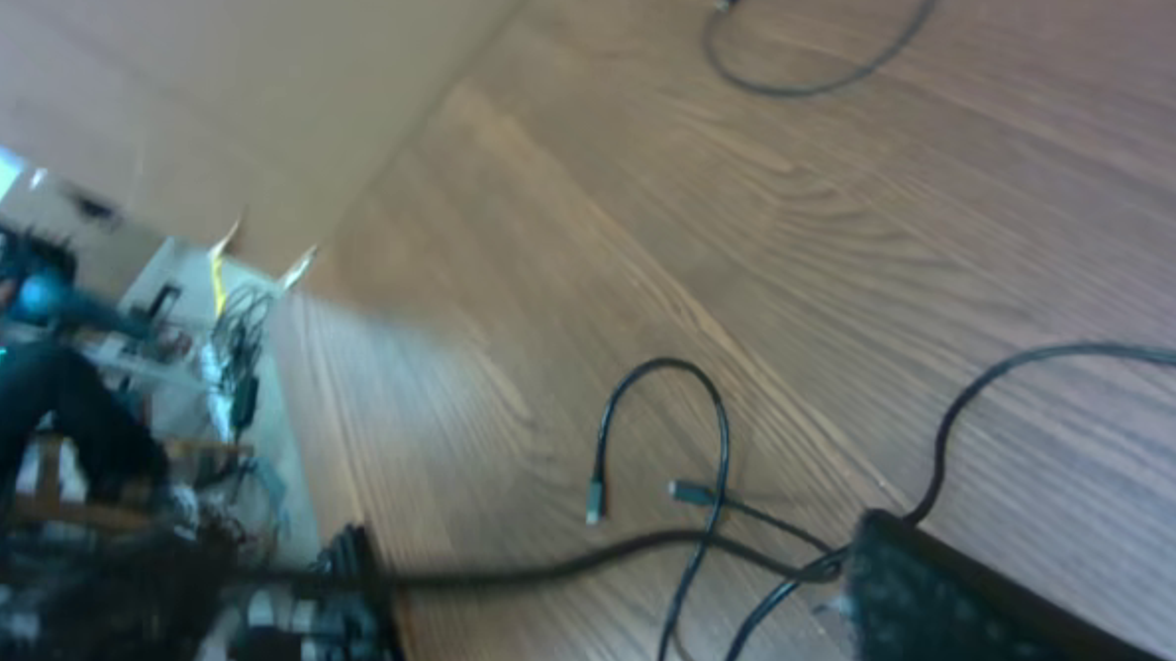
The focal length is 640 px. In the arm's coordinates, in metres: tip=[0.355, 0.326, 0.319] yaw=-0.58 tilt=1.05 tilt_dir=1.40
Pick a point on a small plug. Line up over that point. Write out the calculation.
Small plug: pixel (596, 483)
Where the gripper would land: (906, 616)
Error right in the image ≈ -0.187 m
Error up in the image ≈ 0.090 m
Image right, in the arm's axes = (cos(yaw), sin(yaw)) = (cos(-0.58), sin(-0.58)) = (0.836, -0.548)
Image up, in the arm's axes = (-sin(yaw), cos(yaw)) = (0.548, 0.836)
Move = error right · image right + error up · image up = -0.187 · (0.836, -0.548) + 0.090 · (0.548, 0.836) = (-0.107, 0.178) m
Goal = tip + move = (0.355, 0.326) + (-0.107, 0.178) = (0.248, 0.504) m
Distance to move = √((-0.107)² + 0.178²) = 0.208 m
Lined up to begin with (within 0.02 m)? 0.208 ≥ 0.02, so no
